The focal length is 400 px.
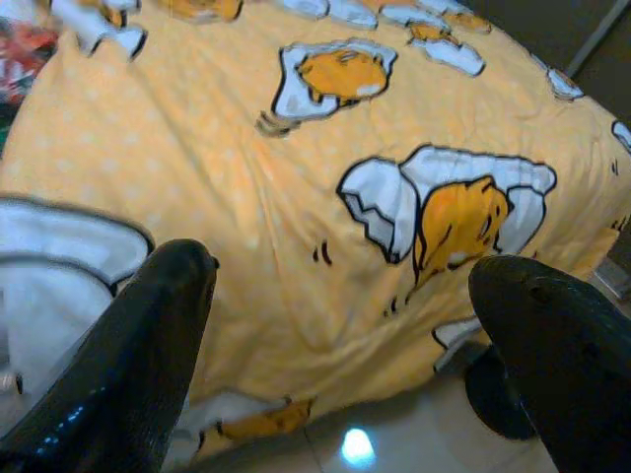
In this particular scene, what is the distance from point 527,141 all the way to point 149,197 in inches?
19.04

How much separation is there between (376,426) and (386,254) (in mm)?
559

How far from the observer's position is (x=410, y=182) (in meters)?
0.434

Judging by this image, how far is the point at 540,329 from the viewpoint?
0.076 meters

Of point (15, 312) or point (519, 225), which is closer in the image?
point (15, 312)

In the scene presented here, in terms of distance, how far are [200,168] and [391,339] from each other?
0.318 m

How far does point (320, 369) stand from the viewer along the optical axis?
433 mm

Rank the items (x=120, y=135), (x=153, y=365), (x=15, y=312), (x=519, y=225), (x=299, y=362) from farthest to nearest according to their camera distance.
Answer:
(x=519, y=225), (x=299, y=362), (x=120, y=135), (x=15, y=312), (x=153, y=365)

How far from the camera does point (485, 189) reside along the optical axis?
0.472 m

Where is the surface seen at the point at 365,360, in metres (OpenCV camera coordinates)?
(0.062, 0.153, 0.486)

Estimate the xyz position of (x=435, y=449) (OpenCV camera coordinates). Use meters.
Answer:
(0.251, 0.447, 0.830)

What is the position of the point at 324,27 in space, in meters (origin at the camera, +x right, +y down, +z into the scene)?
(0.016, -0.307, 0.593)

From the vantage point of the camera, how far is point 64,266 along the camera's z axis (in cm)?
27.5

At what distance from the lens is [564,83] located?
688 mm

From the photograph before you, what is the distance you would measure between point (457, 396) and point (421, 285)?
0.579 m

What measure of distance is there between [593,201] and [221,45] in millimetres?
556

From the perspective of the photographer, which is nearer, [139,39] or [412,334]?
[139,39]

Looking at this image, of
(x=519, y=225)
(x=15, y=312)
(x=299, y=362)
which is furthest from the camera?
(x=519, y=225)

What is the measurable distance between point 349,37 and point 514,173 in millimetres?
302

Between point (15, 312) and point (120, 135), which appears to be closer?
point (15, 312)

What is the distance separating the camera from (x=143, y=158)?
1.042 ft

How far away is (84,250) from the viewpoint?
0.281 meters

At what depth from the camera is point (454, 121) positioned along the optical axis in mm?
508
